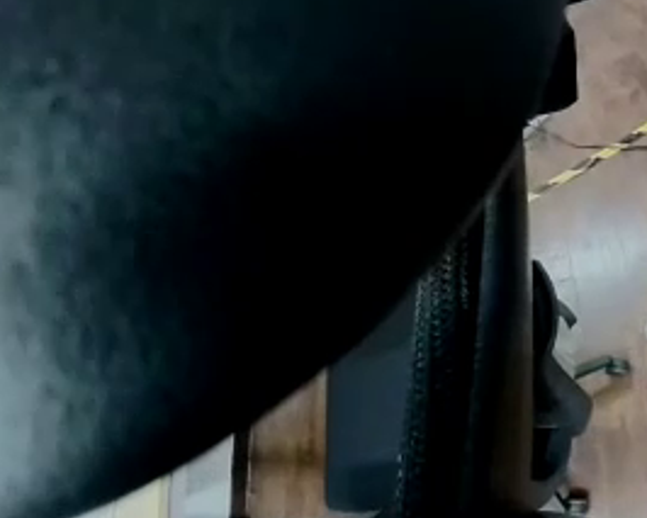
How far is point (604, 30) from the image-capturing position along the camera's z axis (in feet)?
3.850

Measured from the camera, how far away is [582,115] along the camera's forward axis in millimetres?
1073

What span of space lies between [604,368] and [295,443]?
49.25 inches

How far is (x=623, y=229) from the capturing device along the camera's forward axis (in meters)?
0.791

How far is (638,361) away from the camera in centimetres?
61.9

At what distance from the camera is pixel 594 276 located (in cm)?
80.4

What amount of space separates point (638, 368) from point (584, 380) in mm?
138

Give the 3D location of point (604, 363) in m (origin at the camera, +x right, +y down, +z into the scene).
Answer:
(0.651, 0.227, 0.667)

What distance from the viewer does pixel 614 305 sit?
72.8cm

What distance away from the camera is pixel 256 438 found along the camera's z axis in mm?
1713

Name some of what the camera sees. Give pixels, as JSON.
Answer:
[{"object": "headrest", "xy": [81, 91]}]

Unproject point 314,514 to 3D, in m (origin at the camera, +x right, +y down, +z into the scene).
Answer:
(-0.089, 0.950, 1.214)

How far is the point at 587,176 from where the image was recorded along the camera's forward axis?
3.136 feet

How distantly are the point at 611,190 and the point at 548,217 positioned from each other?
210mm
